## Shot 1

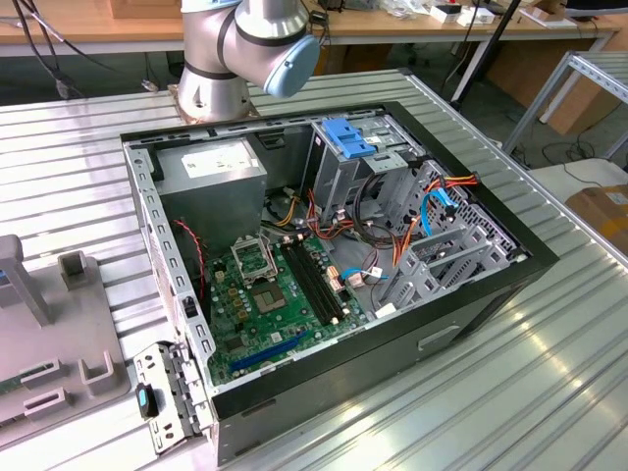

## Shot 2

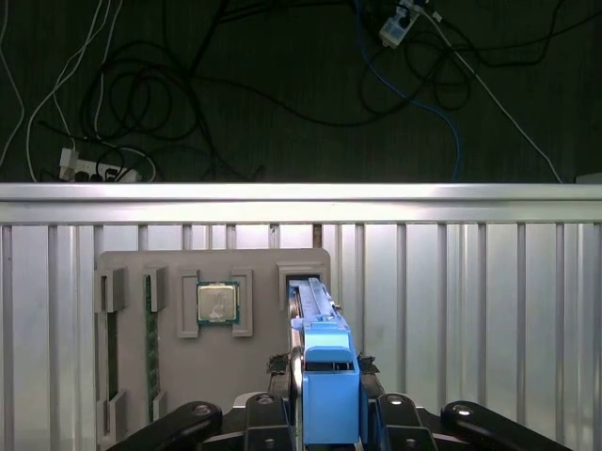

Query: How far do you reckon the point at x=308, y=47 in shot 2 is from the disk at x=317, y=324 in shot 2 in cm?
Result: 118.7 cm.
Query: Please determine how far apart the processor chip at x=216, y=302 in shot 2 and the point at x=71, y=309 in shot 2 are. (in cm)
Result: 13.5 cm.
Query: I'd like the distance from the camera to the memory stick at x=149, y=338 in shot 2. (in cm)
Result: 30.7 cm.
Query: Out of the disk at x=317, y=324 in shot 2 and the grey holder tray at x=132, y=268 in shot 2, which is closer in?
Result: The disk.
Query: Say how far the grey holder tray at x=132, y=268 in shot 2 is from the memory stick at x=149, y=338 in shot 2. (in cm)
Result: 6.2 cm.
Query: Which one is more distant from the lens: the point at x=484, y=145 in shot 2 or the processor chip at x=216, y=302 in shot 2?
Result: The point at x=484, y=145 in shot 2.
